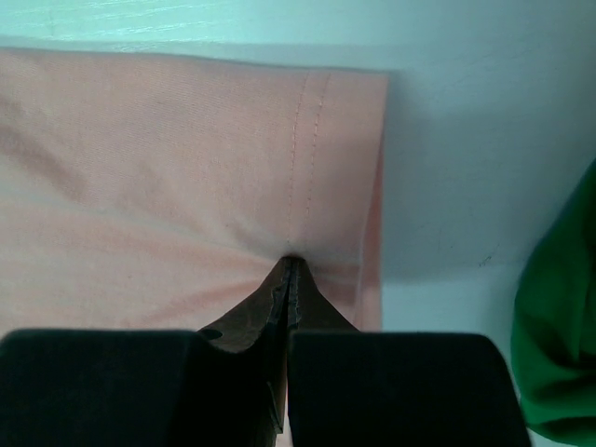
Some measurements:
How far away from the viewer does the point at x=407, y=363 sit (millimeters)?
32 millimeters
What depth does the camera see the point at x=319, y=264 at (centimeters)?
14.5 centimeters
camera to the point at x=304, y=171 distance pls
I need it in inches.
5.1 inches
